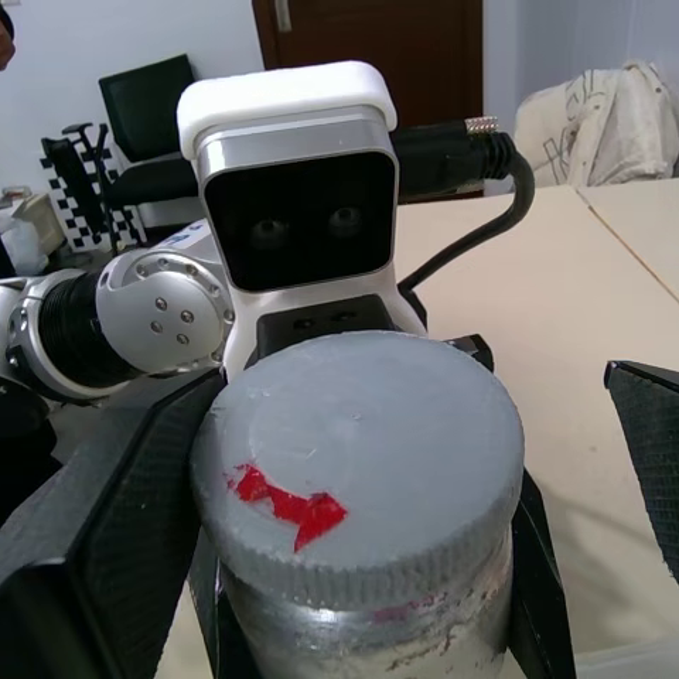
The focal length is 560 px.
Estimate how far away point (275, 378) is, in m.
0.088
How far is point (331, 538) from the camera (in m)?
0.066
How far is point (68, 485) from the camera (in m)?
0.061
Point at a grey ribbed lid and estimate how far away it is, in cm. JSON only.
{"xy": [389, 423], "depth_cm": 7.8}
